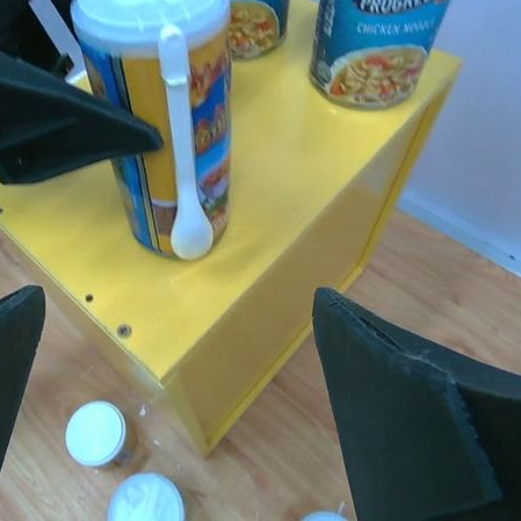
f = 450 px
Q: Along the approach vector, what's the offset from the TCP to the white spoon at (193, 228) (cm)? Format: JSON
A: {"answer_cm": 7.9}
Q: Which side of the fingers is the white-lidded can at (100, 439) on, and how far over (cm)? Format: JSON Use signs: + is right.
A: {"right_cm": -9.8}
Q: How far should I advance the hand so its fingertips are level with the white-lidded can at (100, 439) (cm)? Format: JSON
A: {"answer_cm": 6.9}
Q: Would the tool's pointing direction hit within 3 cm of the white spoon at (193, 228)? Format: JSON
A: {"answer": false}
